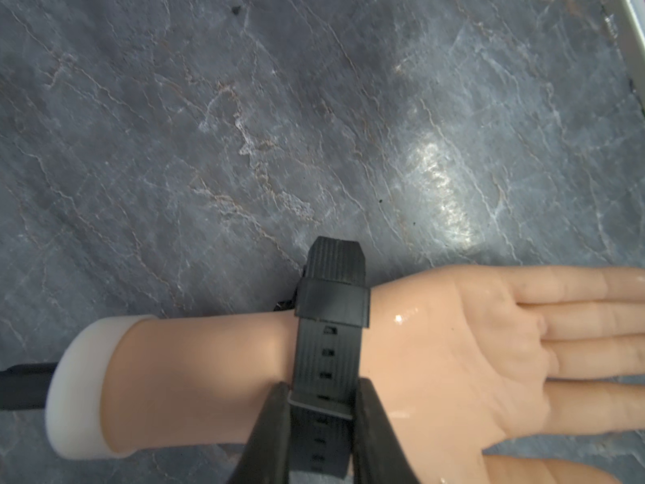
Give an estimate of the distance between point (x=505, y=89) and point (x=301, y=369). I need it in cm.
Answer: 16.4
distance from camera to point (x=301, y=369)? I need it in cm.
Answer: 8.1
Point (x=270, y=32) is how far from point (x=211, y=225)? I need it in cm.
Answer: 10.1
What distance separates point (x=84, y=84) from the camera? I need it in cm.
Answer: 14.4
Please determine how far apart point (x=514, y=363) and point (x=111, y=115) are. I need it in cm.
Answer: 22.6
Point (x=270, y=32): more than 6.3 cm from the lens or not?
Answer: Yes
Give me the depth of point (x=211, y=225). I need it in cm.
Answer: 14.8
How far does the camera sit from point (x=111, y=115)? I need it in cm.
Answer: 14.5
